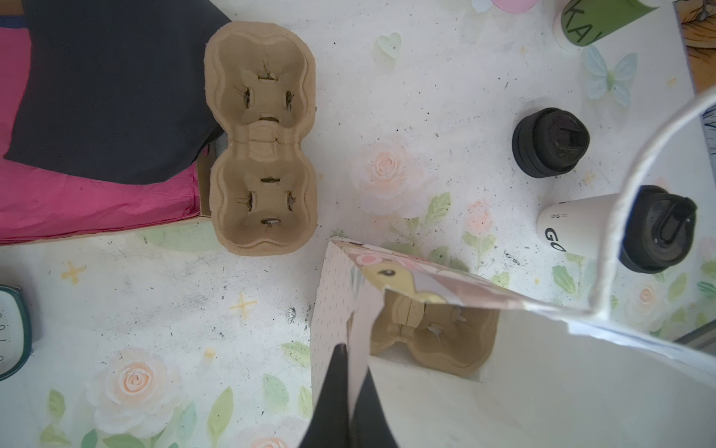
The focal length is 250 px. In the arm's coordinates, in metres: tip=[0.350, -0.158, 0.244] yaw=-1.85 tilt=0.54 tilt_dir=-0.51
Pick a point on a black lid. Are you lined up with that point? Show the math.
Black lid: pixel (550, 137)
Spot straight below the gripper: (322, 269)
Gap right in the image ≈ 0.303 m
Gap up in the image ≈ 0.160 m
Image right, in the arm's axes = (cos(yaw), sin(yaw)) = (cos(-1.85), sin(-1.85)) = (-0.276, -0.961)
Image up, in the arm's axes = (-sin(yaw), cos(yaw)) = (0.961, -0.276)
Move = gap right × image right + gap up × image up = 0.303 × (-0.276, -0.961) + 0.160 × (0.961, -0.276) = (0.070, -0.335) m
Target = tip + move = (0.350, -0.158) + (0.070, -0.335) = (0.420, -0.493) m
Length of the move = √(0.070² + (-0.335)²) = 0.342 m
Lined up (within 0.02 m)? 0.342 ≥ 0.02, so no
